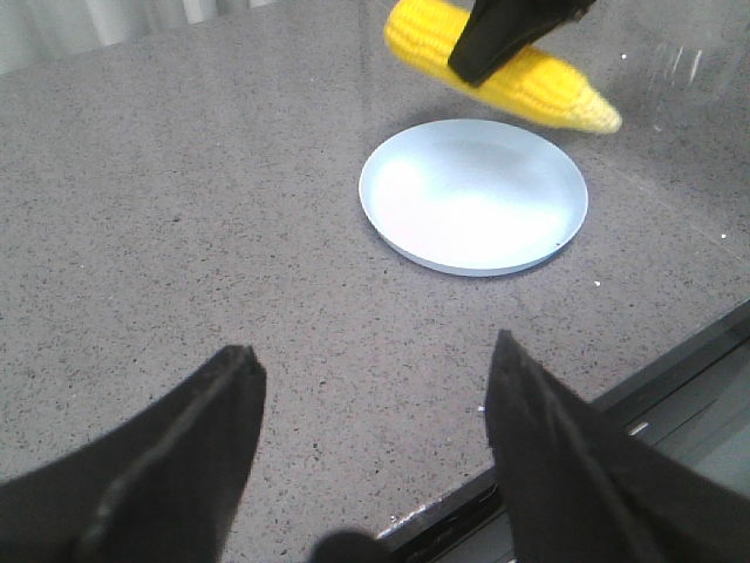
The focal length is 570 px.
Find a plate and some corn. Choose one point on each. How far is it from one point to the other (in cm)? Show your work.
Plate: pixel (470, 196), depth ≈ 47.9 cm
Corn: pixel (537, 87), depth ≈ 38.7 cm
Gap in the image plane ≈ 7.0 cm
Depth gap = 47.9 - 38.7 = 9.2 cm
Distance = sqrt(gap in the image plane^2 + depth gap^2) = sqrt(7.0^2 + 9.2^2) = 11.6 cm
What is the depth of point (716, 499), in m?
0.069
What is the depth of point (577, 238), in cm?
44.6
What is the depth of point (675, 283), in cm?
41.4
